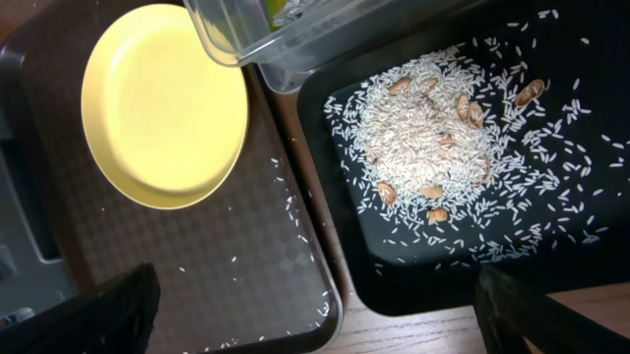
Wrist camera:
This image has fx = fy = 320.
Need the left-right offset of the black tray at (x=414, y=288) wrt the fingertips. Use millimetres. 82 right
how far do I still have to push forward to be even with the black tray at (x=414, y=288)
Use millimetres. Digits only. 125
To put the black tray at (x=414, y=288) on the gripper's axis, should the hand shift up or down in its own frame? down
